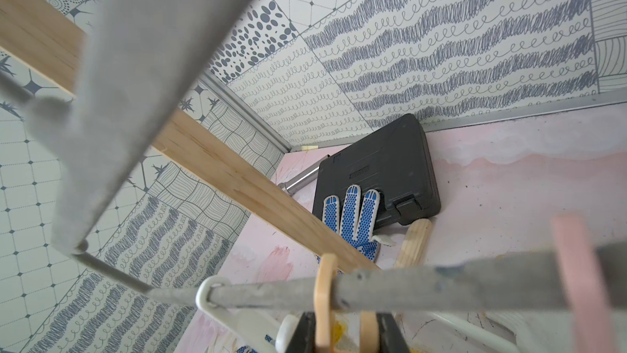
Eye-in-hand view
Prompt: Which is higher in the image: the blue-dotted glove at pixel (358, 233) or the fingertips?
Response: the blue-dotted glove at pixel (358, 233)

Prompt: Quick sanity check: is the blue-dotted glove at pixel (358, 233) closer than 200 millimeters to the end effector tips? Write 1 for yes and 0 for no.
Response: 0

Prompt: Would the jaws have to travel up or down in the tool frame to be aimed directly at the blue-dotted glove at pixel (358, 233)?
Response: down

